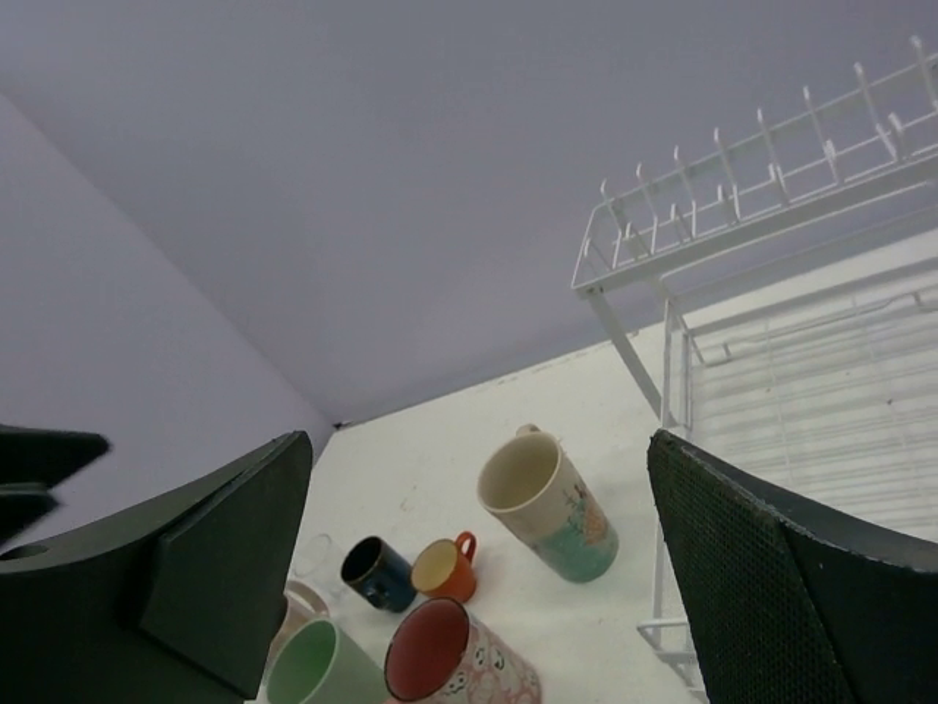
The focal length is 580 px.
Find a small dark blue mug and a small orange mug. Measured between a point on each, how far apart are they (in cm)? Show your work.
Small dark blue mug: pixel (378, 572), depth ≈ 65.1 cm
Small orange mug: pixel (443, 565), depth ≈ 62.8 cm
Gap in the image plane ≈ 7.7 cm
Depth gap = 65.1 - 62.8 = 2.3 cm
Distance = √(gap in the image plane² + depth gap²) = √(7.7² + 2.3²) = 8.0 cm
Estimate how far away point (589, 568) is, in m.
0.557
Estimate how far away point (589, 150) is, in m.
0.718
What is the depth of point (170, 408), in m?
0.967
